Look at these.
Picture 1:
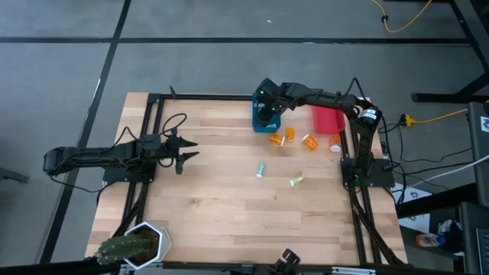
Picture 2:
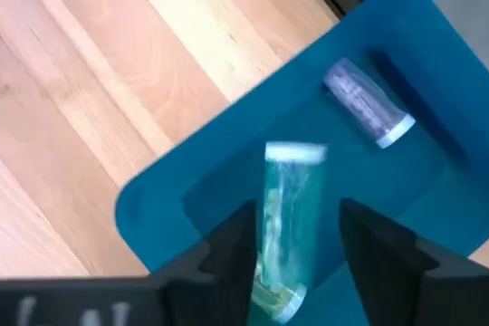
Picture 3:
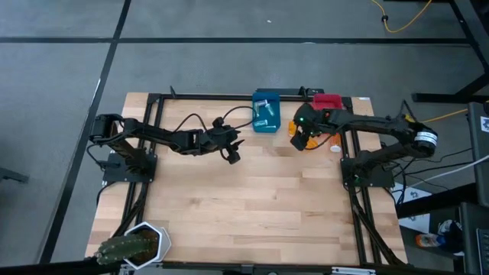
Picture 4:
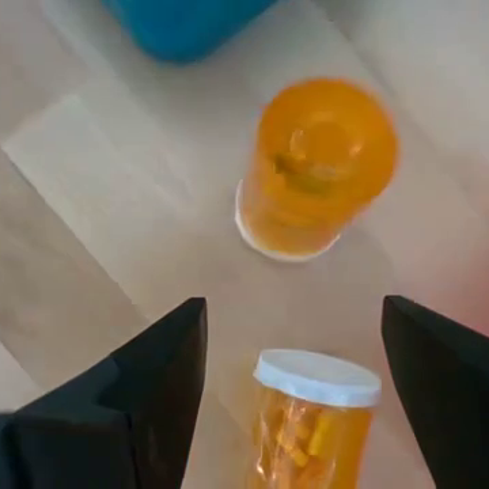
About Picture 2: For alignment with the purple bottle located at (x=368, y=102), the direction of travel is right.
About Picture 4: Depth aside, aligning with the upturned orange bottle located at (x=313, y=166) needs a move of 0.3 cm right and 3.4 cm up.
